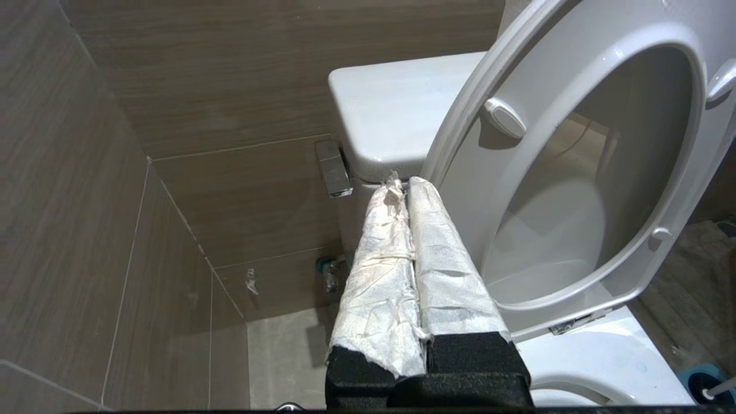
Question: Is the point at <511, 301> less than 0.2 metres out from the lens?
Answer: no

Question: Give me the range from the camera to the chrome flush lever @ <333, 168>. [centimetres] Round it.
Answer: 39 centimetres

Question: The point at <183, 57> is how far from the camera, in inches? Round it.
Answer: 18 inches

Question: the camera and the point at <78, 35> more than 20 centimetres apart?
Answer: yes

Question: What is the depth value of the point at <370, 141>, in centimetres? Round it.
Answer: 35 centimetres

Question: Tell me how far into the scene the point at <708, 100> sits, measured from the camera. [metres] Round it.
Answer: 0.32 metres

